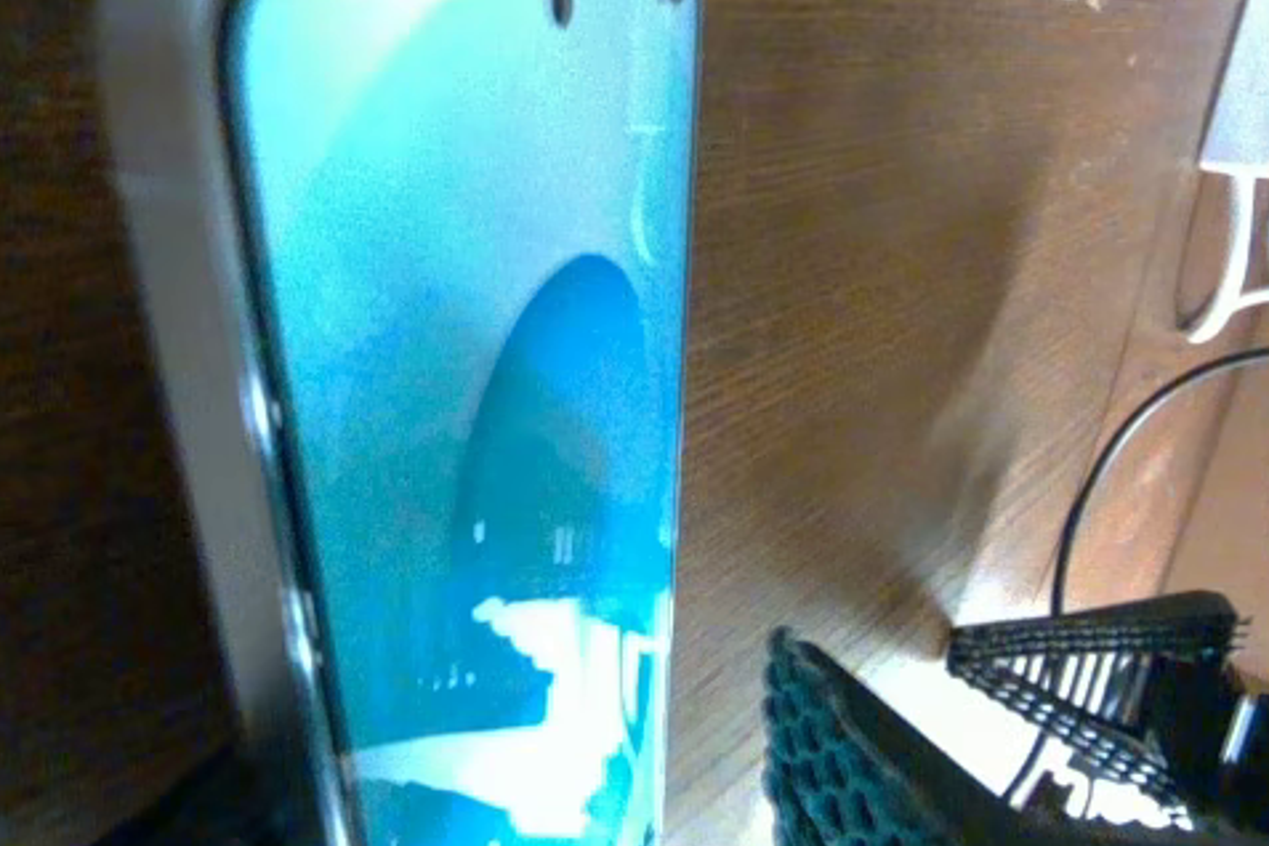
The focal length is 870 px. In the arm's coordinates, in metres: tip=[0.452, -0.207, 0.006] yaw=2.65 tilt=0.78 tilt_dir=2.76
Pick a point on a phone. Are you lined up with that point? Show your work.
Phone: pixel (400, 75)
Where the gripper would land if it went straight down: (467, 610)
Offset right in the picture ≈ -0.015 m
Offset up in the picture ≈ 0.064 m
Picture right, in the arm's axes = (cos(yaw), sin(yaw)) = (cos(2.65), sin(2.65)) = (-0.882, 0.472)
Picture up, in the arm's axes = (-sin(yaw), cos(yaw)) = (-0.472, -0.882)
Move = offset right × picture right + offset up × picture up = -0.015 × (-0.882, 0.472) + 0.064 × (-0.472, -0.882) = (-0.017, -0.064) m
New position = tip + move = (0.452, -0.207) + (-0.017, -0.064) = (0.435, -0.271) m
Length of the move = √((-0.017)² + (-0.064)²) = 0.066 m
Lined up (within 0.02 m)? 0.066 ≥ 0.02, so no
